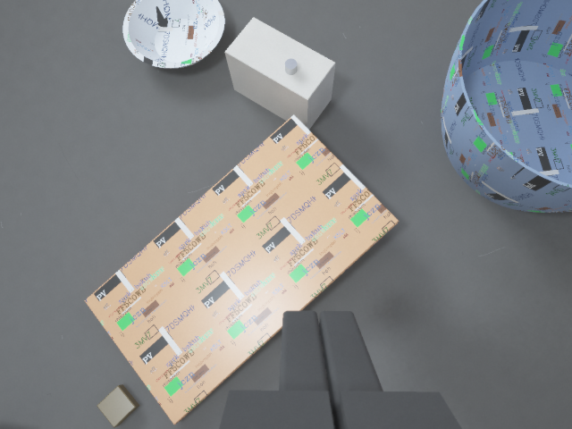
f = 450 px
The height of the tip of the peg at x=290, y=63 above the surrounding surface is 0.7 cm.
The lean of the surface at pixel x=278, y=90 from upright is 0°.
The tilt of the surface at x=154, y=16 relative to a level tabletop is 52°.
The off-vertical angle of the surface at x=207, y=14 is 37°.
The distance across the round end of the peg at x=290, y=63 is 0.9 cm.
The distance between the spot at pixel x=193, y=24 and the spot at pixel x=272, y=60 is 11.2 cm.
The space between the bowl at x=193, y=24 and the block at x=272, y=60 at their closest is 2.5 cm.
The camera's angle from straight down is 17°.
